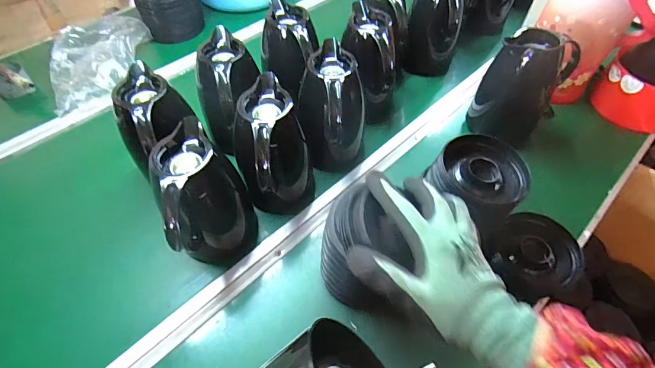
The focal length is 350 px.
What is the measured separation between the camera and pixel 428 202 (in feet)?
1.121

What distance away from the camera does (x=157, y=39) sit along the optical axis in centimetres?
95.2

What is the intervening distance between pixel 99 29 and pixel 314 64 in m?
0.689

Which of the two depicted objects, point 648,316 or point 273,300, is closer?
point 273,300

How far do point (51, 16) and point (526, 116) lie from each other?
151.8cm

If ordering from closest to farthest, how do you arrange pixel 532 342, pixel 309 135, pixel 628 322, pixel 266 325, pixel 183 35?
pixel 532 342, pixel 266 325, pixel 309 135, pixel 628 322, pixel 183 35

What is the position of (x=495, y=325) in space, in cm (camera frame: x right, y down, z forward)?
(12.4, 10.4, 26.1)

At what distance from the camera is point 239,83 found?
57.8 cm

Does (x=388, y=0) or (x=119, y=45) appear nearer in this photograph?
(x=388, y=0)

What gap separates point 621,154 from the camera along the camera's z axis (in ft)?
2.635

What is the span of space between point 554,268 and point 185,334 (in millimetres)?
553

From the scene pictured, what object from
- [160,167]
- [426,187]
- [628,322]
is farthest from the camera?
[628,322]

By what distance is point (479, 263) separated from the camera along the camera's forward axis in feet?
0.979

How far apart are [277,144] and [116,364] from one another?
37.7cm

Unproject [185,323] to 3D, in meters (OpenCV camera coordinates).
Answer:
(-0.209, 0.205, 0.519)

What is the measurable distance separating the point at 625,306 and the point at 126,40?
1.338 meters

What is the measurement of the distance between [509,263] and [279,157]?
1.260ft

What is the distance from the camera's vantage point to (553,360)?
0.770 ft

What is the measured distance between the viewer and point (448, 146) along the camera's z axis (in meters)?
0.530

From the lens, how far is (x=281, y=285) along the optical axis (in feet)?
1.796

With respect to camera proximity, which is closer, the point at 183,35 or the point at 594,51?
the point at 594,51

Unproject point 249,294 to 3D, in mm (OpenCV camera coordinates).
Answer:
(-121, 171, 543)

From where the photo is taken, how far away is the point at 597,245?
862 millimetres
